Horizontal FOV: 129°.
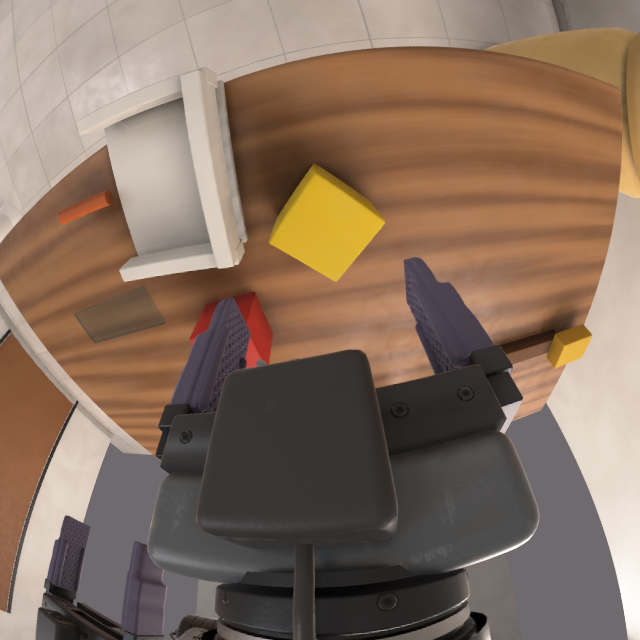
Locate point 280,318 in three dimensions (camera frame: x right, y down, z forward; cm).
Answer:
(-4.7, -0.2, 33.4)

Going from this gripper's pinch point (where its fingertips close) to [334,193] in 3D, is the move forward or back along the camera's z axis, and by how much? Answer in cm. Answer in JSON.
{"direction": "forward", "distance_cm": 2.9}

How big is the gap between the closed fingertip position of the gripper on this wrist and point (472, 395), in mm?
107

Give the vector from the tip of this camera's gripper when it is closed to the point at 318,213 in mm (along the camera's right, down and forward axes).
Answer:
(-2, -65, 38)

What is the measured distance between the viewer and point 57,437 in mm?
1474

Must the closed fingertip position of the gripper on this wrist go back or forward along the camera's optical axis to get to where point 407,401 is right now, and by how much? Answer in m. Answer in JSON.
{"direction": "back", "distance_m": 0.090}

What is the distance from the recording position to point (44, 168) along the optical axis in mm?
742

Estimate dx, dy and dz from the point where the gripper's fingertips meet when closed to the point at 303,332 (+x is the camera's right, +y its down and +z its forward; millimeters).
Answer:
(-21, 27, 191)

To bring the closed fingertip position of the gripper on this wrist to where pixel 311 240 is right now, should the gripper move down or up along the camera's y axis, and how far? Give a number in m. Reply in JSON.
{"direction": "up", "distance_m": 0.048}

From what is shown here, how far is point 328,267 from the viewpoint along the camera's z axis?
22.3cm

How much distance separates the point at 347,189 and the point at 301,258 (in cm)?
6.7

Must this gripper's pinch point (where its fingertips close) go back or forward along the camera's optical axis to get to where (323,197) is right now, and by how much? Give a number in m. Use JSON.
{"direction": "forward", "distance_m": 0.031}

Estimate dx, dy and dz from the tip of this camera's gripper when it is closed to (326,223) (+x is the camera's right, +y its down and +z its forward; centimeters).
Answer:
(0.4, -5.9, 4.3)

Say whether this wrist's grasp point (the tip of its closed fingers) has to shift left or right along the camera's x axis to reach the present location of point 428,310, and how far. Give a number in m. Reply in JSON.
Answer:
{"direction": "right", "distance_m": 0.043}

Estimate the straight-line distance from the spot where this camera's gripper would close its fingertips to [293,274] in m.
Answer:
0.149

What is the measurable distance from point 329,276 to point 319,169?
8.9cm

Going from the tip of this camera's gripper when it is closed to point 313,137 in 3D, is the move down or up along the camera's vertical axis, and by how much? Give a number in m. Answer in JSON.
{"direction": "up", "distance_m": 0.148}

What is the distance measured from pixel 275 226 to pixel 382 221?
0.086 m

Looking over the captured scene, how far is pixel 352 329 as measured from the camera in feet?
1.142

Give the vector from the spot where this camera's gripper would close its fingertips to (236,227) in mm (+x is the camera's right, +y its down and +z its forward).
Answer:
(-74, -69, 75)
